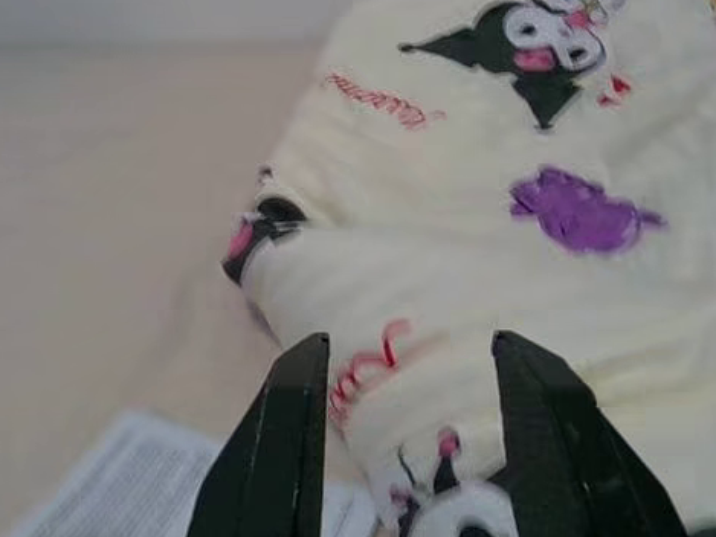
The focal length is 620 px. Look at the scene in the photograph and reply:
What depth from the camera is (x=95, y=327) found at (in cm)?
51.5

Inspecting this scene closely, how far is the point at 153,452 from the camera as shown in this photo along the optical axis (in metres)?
0.41

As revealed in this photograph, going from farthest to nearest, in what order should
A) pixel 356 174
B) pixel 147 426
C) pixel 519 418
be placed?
pixel 356 174
pixel 147 426
pixel 519 418

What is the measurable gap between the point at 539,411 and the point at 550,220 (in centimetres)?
38.4

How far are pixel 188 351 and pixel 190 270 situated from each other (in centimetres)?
9.8

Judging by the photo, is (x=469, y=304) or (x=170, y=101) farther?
(x=170, y=101)

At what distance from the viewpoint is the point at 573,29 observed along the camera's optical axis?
2.151 ft

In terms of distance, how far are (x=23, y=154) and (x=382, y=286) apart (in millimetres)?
634

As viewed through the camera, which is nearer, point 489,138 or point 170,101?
point 489,138

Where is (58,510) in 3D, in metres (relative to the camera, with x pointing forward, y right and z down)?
(0.385, -0.189, 0.153)

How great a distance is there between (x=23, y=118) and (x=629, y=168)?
0.76 metres

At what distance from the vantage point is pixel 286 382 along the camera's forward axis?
9.2 cm

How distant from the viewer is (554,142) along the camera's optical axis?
54.4cm

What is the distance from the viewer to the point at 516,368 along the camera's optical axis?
0.331 ft

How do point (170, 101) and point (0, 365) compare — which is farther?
point (170, 101)

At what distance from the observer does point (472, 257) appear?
343 mm

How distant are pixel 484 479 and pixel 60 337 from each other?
1.301ft

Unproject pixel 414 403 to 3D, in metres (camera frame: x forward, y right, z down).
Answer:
(0.299, 0.027, 0.065)

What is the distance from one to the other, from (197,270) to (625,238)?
0.35 meters

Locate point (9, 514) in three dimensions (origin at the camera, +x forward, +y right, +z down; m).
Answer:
(0.397, -0.228, 0.161)

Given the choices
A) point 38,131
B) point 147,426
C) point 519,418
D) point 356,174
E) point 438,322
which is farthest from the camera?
point 38,131

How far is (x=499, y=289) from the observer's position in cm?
31.9

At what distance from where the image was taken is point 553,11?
67.5cm
